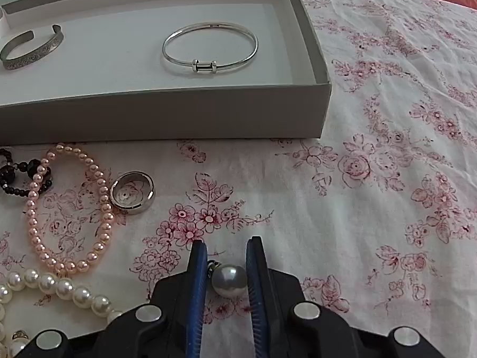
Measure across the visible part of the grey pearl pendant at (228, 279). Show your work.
Actual size ≈ 1.3 cm
Opposite edges: (228, 264), (228, 298)
Size in the image = 298 − 264 = 34 px
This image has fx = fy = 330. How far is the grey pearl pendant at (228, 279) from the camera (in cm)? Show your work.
Depth = focal length × actual size / size in the image = 330 × 1.3 / 34 = 12.6 cm
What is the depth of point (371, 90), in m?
0.20
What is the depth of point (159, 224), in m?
0.14
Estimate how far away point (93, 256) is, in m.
0.13
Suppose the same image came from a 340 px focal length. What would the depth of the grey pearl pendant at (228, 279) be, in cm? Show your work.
Depth = focal length × actual size / size in the image = 340 × 1.3 / 34 = 13.0 cm
